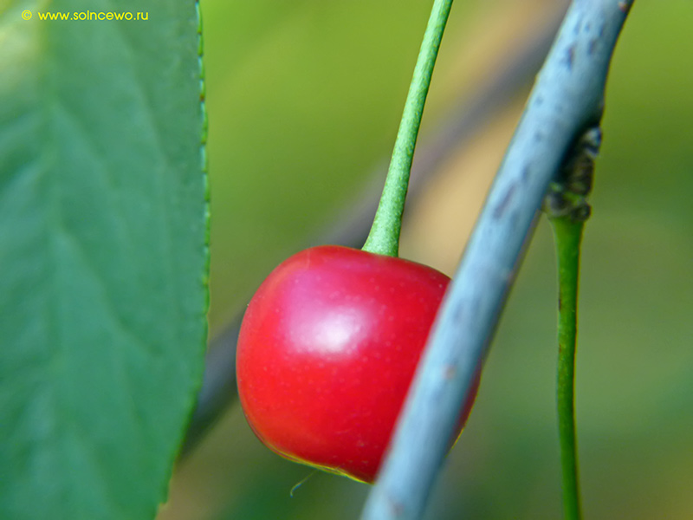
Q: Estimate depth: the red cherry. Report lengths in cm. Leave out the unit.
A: 7.8
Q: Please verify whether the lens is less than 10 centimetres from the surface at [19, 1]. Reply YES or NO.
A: YES
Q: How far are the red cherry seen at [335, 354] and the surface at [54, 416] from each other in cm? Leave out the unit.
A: 2.3
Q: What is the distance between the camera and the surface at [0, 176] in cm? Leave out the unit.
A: 6.6
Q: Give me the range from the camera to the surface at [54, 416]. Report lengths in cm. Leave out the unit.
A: 6.5
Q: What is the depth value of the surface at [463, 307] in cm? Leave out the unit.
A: 5.7
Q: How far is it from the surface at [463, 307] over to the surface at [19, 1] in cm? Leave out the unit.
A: 3.8
